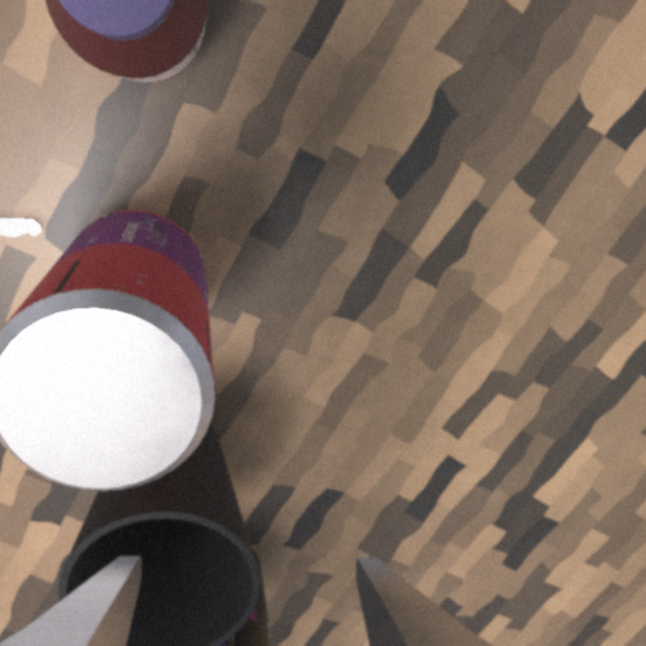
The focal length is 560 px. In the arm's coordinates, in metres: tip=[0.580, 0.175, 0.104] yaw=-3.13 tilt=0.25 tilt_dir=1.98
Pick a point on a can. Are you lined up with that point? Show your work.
Can: pixel (108, 358)
Spot straight below the gripper: (215, 283)
Offset right in the image ≈ -0.034 m
Offset up in the image ≈ 0.018 m (as if seen from straight overhead; perspective puts the point's pixel below the landing spot)
Image right, in the arm's axes = (cos(yaw), sin(yaw)) = (cos(-3.13), sin(-3.13)) = (-1.000, -0.012)
Image up, in the arm's axes = (-sin(yaw), cos(yaw)) = (0.012, -1.000)
Move = offset right × image right + offset up × image up = -0.034 × (-1.000, -0.012) + 0.018 × (0.012, -1.000) = (0.034, -0.018) m
New position = tip + move = (0.580, 0.175) + (0.034, -0.018) = (0.614, 0.157) m
Distance to move = √(0.034² + (-0.018)²) = 0.038 m
Lined up (within 0.02 m)? 0.038 ≥ 0.02, so no
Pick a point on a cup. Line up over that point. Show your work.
Cup: pixel (176, 555)
Spot straight below the gripper: (215, 283)
Offset right in the image ≈ -0.022 m
Offset up in the image ≈ -0.128 m
Image right, in the arm's axes = (cos(yaw), sin(yaw)) = (cos(-3.13), sin(-3.13)) = (-1.000, -0.012)
Image up, in the arm's axes = (-sin(yaw), cos(yaw)) = (0.012, -1.000)
Move = offset right × image right + offset up × image up = -0.022 × (-1.000, -0.012) + (-0.128) × (0.012, -1.000) = (0.020, 0.128) m
New position = tip + move = (0.580, 0.175) + (0.020, 0.128) = (0.600, 0.303) m
Distance to move = √(0.020² + 0.128²) = 0.130 m
Lined up to begin with (within 0.02 m)? 0.130 ≥ 0.02, so no
